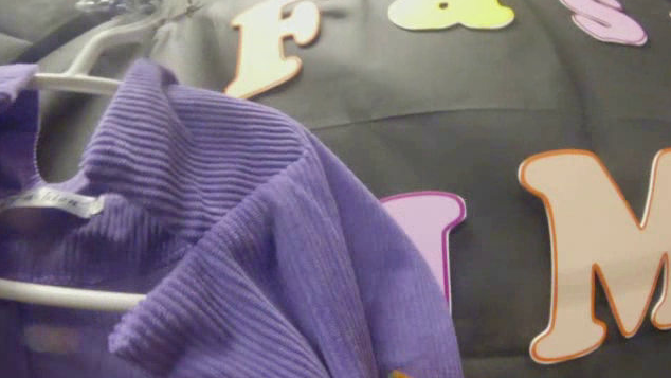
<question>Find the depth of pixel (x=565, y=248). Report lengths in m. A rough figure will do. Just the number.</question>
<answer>0.34</answer>
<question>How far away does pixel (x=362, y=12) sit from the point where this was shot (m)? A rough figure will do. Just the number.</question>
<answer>0.61</answer>
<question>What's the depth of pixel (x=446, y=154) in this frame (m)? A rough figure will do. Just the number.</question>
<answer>0.43</answer>
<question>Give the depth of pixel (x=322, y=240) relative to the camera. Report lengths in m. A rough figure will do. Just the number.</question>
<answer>0.13</answer>
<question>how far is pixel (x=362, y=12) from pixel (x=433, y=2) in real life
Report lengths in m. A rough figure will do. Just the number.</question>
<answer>0.15</answer>
